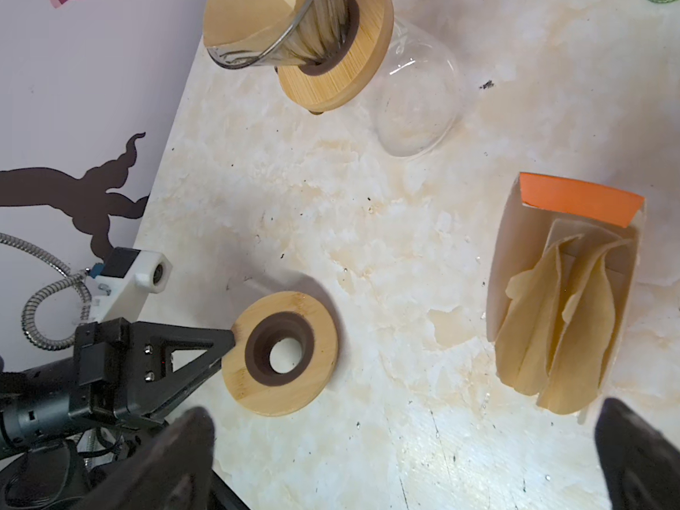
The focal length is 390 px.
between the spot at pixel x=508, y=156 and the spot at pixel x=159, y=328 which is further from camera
The spot at pixel x=159, y=328
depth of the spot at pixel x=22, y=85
Approx. 590mm
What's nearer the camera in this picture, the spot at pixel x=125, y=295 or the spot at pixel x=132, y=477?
The spot at pixel x=132, y=477
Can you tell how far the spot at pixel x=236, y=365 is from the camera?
Approx. 369mm
